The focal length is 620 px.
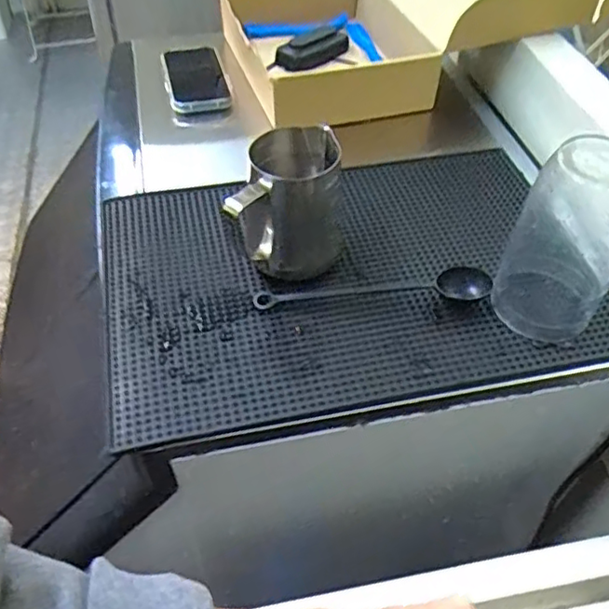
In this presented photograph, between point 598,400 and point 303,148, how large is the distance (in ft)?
1.109

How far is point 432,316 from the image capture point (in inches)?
21.22

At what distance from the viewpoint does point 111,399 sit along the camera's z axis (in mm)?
480

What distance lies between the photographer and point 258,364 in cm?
50.9

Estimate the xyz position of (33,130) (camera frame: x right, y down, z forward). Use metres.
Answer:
(-0.992, -0.635, 2.267)

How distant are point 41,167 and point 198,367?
198.0 cm

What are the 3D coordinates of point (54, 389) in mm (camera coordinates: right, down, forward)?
(-275, 94, 682)

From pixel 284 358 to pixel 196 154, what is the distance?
0.376 m

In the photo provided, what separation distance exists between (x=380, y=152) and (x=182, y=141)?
246mm

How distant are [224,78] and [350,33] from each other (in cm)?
19.9

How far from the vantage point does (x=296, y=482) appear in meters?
0.532

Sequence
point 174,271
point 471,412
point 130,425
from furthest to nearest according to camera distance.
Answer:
point 174,271 > point 471,412 > point 130,425

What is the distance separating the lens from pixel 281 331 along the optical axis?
528mm

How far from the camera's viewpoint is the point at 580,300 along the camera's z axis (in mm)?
516

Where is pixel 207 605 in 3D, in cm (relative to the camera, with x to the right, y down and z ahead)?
(-5.0, 15.4, 31.7)

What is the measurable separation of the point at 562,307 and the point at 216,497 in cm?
33.3

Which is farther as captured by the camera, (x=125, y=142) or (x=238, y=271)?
(x=125, y=142)

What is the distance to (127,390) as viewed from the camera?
483mm

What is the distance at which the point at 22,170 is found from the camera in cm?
220.5

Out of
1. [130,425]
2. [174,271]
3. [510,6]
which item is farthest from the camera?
[510,6]

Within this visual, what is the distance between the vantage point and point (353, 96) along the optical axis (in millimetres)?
698

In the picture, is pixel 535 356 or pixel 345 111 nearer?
pixel 535 356
